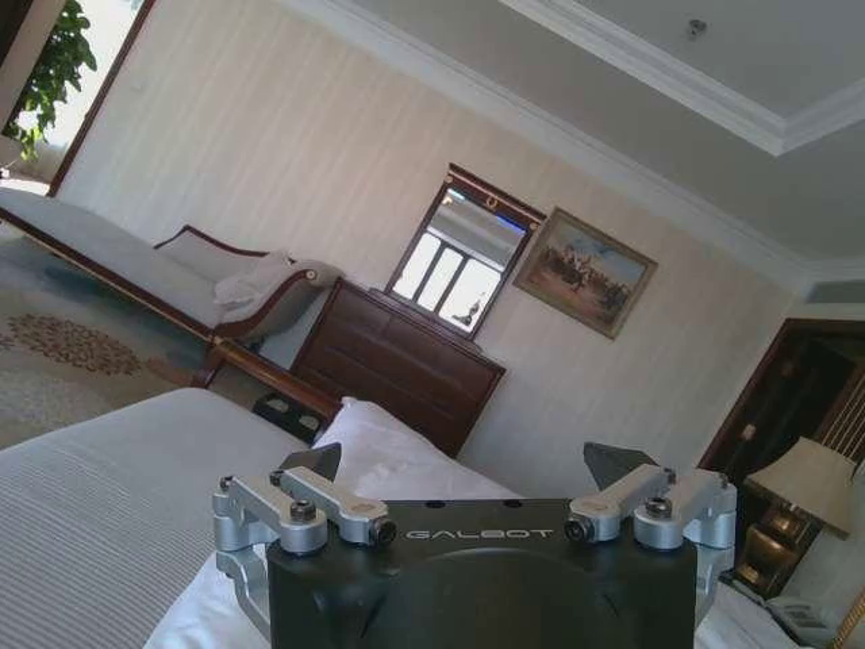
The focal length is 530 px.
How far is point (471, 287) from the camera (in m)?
3.647
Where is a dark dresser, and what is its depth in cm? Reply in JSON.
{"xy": [371, 350], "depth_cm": 322.9}
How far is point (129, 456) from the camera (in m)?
1.103
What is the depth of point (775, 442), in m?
3.428
